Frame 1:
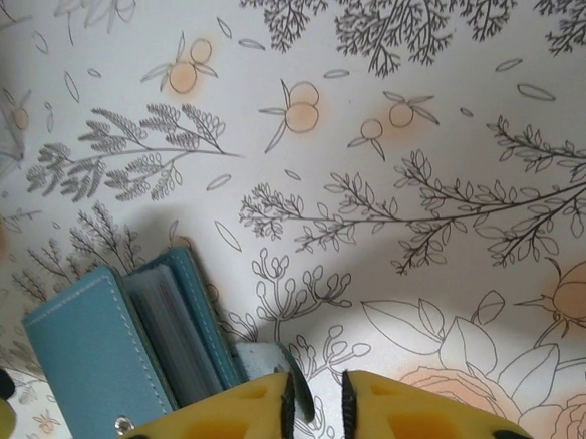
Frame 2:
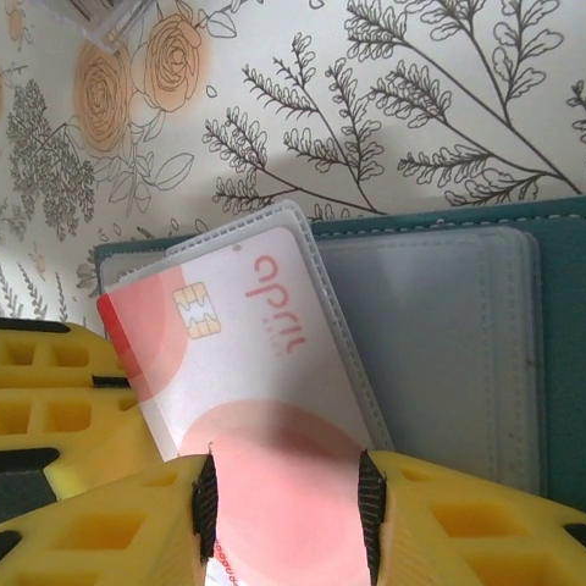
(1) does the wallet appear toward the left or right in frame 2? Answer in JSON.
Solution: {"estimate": "right"}
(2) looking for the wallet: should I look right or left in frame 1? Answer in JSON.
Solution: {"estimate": "left"}
